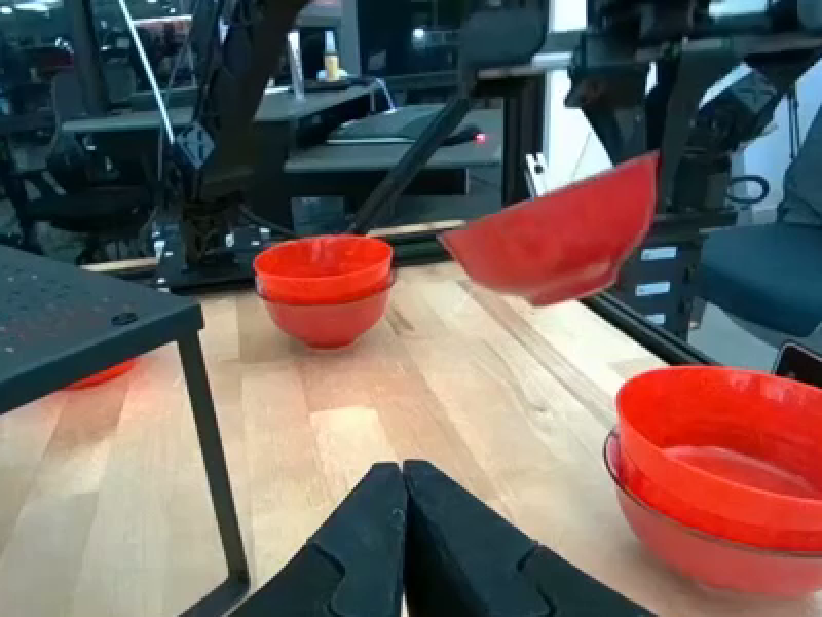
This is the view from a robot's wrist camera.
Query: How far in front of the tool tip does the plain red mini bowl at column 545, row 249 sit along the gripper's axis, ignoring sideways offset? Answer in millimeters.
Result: 246 millimeters
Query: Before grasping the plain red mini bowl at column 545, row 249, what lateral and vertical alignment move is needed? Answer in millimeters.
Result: 93 millimeters right, 1 millimeter up
